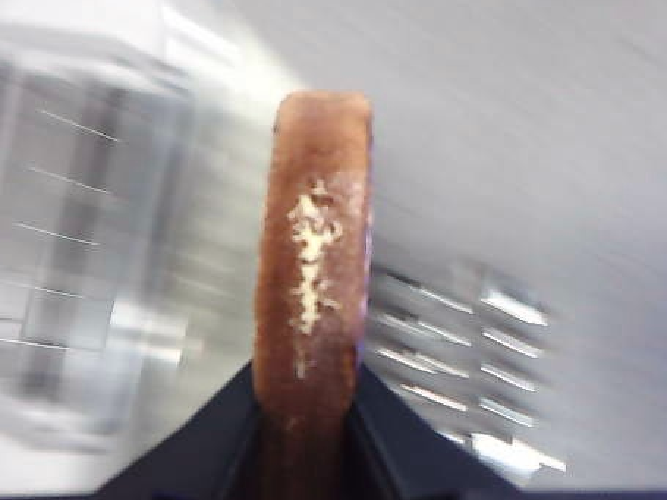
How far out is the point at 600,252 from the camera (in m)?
0.365

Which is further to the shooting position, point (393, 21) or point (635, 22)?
point (393, 21)

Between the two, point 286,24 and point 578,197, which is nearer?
point 578,197

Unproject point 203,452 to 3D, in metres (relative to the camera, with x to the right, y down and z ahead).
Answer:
(-0.017, 0.027, 0.089)

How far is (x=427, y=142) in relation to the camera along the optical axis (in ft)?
1.322

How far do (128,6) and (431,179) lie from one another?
205 mm

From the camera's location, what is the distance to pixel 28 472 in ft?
0.864

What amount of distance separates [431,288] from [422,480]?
0.314m

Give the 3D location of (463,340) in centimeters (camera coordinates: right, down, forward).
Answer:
(7.4, 5.2, 38.4)

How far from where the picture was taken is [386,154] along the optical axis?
0.411 m

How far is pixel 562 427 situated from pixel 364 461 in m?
0.301

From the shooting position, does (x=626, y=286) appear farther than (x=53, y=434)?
Yes

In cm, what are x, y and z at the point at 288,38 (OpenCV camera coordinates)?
(-3.0, -14.2, 44.2)

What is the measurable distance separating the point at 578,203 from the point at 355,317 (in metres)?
0.306

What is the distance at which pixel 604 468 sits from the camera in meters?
0.353

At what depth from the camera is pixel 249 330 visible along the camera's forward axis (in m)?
0.340

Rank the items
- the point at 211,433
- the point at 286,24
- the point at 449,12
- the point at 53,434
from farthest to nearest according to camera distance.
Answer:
the point at 286,24, the point at 449,12, the point at 53,434, the point at 211,433

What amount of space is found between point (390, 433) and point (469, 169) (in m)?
0.316

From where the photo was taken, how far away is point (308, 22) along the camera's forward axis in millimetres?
438

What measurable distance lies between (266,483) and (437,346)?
0.297 metres

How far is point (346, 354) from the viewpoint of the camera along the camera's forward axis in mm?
96

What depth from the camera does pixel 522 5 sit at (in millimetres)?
390

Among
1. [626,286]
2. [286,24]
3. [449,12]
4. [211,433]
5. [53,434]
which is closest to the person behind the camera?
[211,433]
